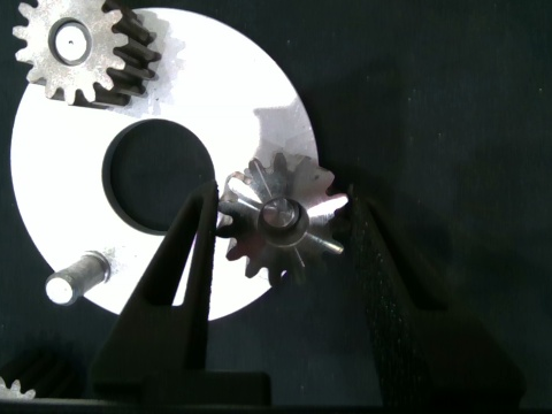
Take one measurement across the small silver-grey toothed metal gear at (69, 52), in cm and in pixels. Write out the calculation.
Physical size ≈ 4.8 cm
Edge pixels: (16, 52), (158, 52)
Size in the image = 158 − 16 = 142 px
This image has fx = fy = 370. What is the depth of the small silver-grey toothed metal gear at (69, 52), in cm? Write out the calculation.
Distance = focal length × physical size ÷ size in the image = 370 × 4.8 ÷ 142 = 12.5 cm
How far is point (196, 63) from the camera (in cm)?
14.5
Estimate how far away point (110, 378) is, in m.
0.065
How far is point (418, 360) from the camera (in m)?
0.070
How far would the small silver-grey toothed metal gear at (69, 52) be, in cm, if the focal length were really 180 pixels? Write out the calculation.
Distance = focal length × physical size ÷ size in the image = 180 × 4.8 ÷ 142 = 6.1 cm
